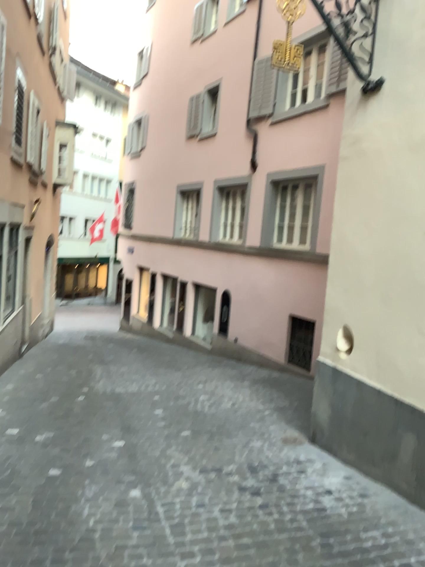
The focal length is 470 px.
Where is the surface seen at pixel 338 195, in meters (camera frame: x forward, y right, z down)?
(4.61, 1.22, -0.85)

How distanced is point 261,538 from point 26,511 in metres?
1.58

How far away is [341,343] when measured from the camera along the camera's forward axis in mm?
4512

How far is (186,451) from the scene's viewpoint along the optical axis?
4453mm

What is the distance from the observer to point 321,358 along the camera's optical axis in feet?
15.9

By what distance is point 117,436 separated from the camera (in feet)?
15.8

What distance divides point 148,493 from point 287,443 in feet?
5.55

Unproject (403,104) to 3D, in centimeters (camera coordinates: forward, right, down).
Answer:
(382, 153, -144)

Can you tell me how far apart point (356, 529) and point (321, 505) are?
0.39 meters

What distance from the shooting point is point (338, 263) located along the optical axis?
4664mm

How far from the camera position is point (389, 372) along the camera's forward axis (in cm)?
389

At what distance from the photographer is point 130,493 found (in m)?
3.60

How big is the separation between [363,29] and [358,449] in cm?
374

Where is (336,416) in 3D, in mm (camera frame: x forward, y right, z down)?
(4520, 1177, 1286)

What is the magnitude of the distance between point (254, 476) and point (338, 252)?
2.23 meters

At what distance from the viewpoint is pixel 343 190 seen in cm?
457

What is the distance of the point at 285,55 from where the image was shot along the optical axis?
413cm

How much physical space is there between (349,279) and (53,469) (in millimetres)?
3125
